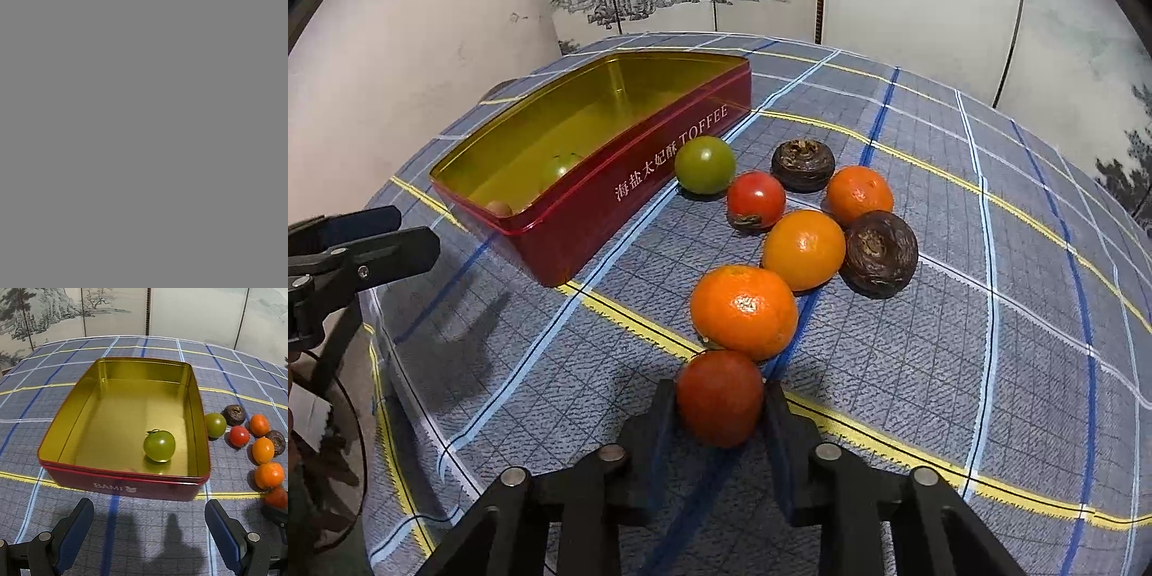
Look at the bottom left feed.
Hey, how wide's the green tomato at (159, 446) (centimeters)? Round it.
4 cm
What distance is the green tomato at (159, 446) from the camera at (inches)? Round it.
7 in
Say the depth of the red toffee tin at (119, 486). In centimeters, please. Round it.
16 cm
